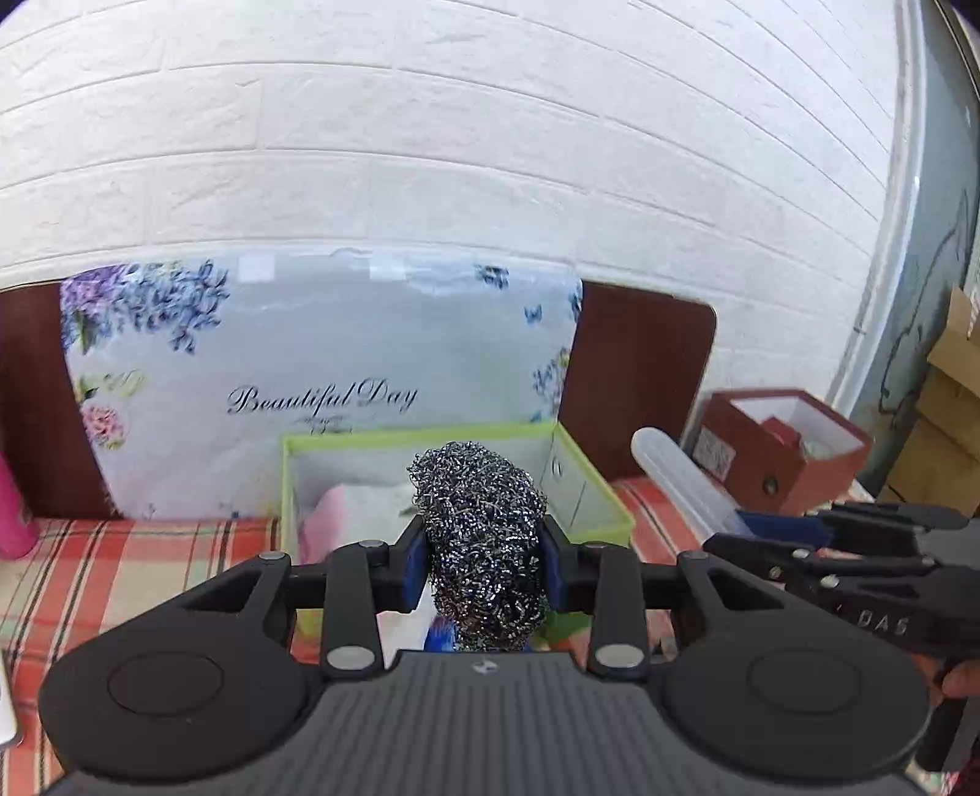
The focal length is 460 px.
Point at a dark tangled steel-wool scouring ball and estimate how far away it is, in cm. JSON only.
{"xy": [481, 507], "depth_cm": 13.5}
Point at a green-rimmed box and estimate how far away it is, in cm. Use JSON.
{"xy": [583, 504], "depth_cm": 42.9}
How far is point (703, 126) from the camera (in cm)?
38.6
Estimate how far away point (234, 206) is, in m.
0.30
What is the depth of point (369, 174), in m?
0.32
